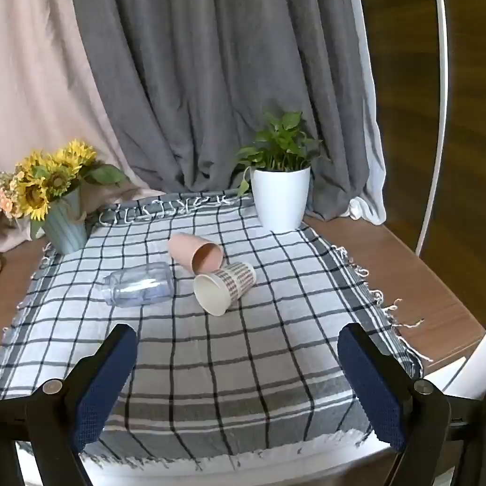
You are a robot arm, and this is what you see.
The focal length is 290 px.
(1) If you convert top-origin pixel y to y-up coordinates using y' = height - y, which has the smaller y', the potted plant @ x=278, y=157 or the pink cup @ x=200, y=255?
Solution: the pink cup
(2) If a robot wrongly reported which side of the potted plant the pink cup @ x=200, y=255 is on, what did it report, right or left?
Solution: right
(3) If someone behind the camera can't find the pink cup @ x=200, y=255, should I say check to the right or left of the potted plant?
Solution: left
